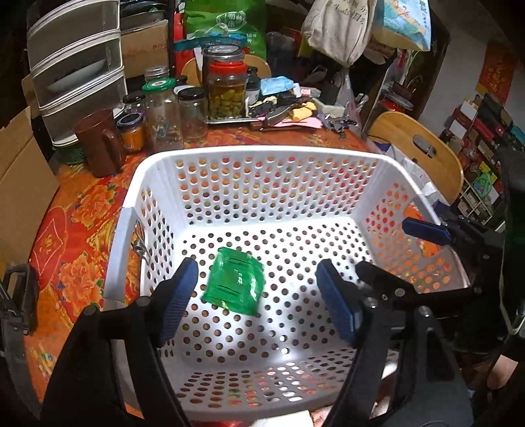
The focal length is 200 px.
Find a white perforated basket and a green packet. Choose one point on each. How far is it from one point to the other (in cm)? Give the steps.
White perforated basket: at (262, 158), depth: about 20.3 cm
Green packet: at (235, 286), depth: about 20.8 cm
Offset across the image: about 13.9 cm
Depth offset = 20.8 - 20.3 = 0.5 cm
Straight-line distance = sqrt(offset across the image^2 + depth offset^2) = sqrt(13.9^2 + 0.5^2) = 13.9 cm
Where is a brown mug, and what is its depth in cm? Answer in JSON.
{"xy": [98, 141], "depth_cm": 26.1}
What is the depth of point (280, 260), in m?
0.243
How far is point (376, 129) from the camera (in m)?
0.590
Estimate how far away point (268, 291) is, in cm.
21.7
